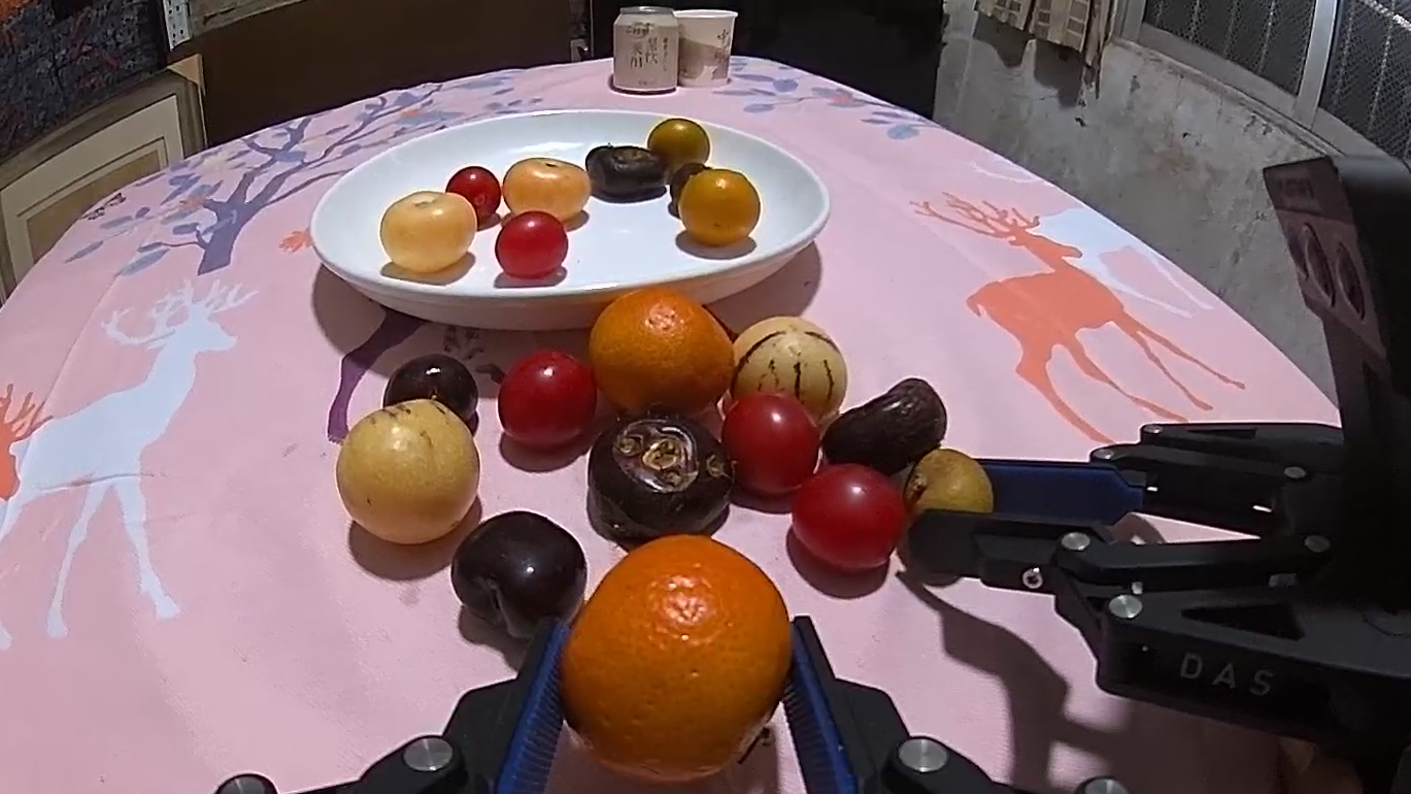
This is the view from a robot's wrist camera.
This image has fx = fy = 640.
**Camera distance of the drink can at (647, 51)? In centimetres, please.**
About 51.5 centimetres.

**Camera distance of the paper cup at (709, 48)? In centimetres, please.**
About 54.3 centimetres.

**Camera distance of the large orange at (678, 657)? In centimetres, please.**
About 9.5 centimetres.

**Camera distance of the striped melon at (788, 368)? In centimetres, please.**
About 19.6 centimetres.

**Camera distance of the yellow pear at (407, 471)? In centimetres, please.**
About 15.3 centimetres.

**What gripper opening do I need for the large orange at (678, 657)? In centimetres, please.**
About 3.7 centimetres.

